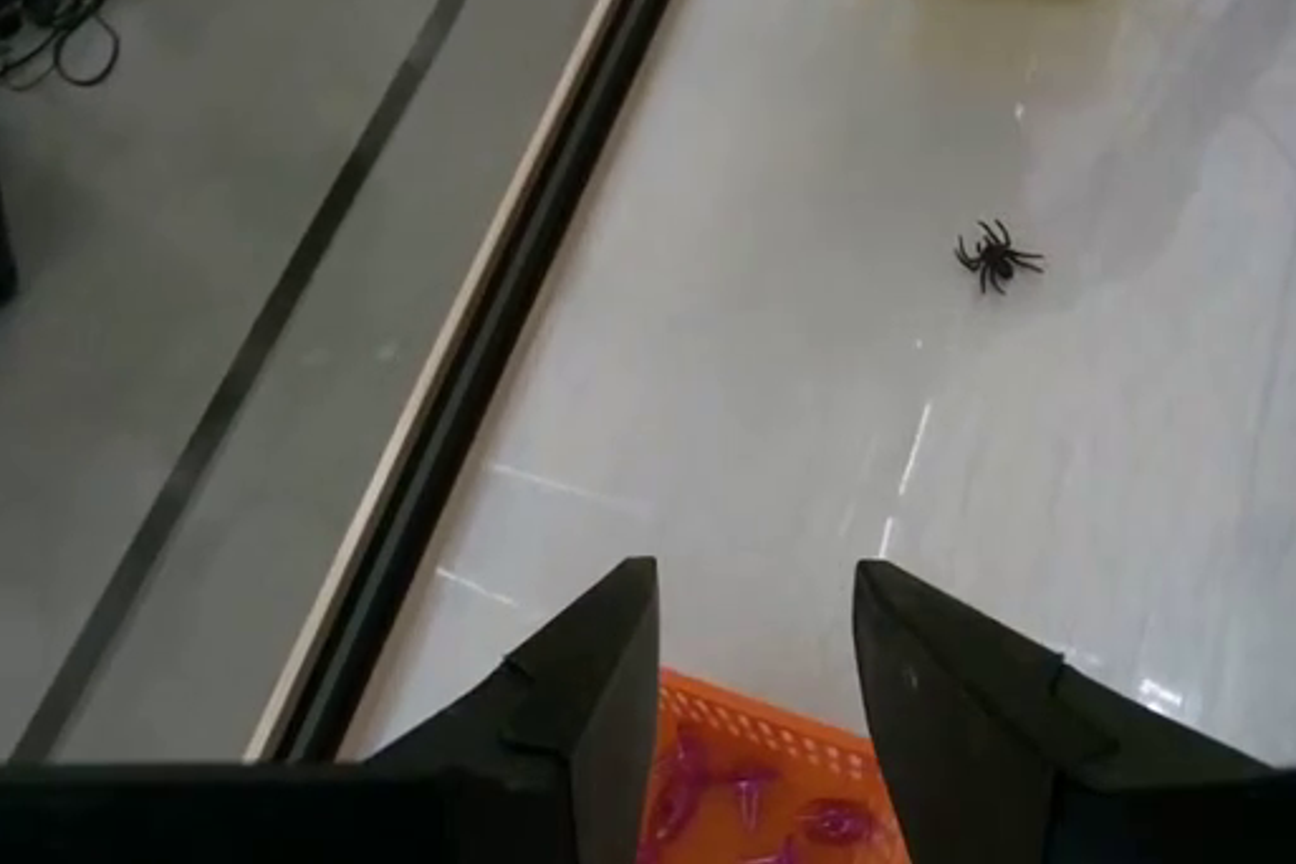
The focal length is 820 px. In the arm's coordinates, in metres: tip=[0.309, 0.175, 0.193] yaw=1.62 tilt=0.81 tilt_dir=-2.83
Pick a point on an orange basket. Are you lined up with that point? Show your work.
Orange basket: pixel (703, 852)
Where the gripper would land if lowered straight down: (866, 735)
Gap right in the picture ≈ -0.058 m
Gap up in the picture ≈ -0.037 m
Picture right, in the arm's axes = (cos(yaw), sin(yaw)) = (cos(1.62), sin(1.62)) = (-0.049, 0.999)
Picture up, in the arm's axes = (-sin(yaw), cos(yaw)) = (-0.999, -0.049)
Move = gap right · picture right + gap up · picture up = -0.058 · (-0.049, 0.999) + (-0.037) · (-0.999, -0.049) = (0.040, -0.056) m
Target = tip + move = (0.309, 0.175) + (0.040, -0.056) = (0.349, 0.119) m
Length of the move = √(0.040² + (-0.056)²) = 0.069 m
Lined up (within 0.02 m)? 0.069 ≥ 0.02, so no
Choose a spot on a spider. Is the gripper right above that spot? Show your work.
Spider: pixel (994, 258)
Where the gripper would land if lowered straight down: (866, 735)
Gap right in the picture ≈ 0.067 m
Gap up in the picture ≈ 0.181 m
Picture right, in the arm's axes = (cos(yaw), sin(yaw)) = (cos(1.62), sin(1.62)) = (-0.049, 0.999)
Picture up, in the arm's axes = (-sin(yaw), cos(yaw)) = (-0.999, -0.049)
Move = gap right · picture right + gap up · picture up = 0.067 · (-0.049, 0.999) + 0.181 · (-0.999, -0.049) = (-0.184, 0.058) m
Target = tip + move = (0.309, 0.175) + (-0.184, 0.058) = (0.125, 0.233) m
Length of the move = √((-0.184)² + 0.058²) = 0.193 m
Lined up (within 0.02 m)? 0.193 ≥ 0.02, so no
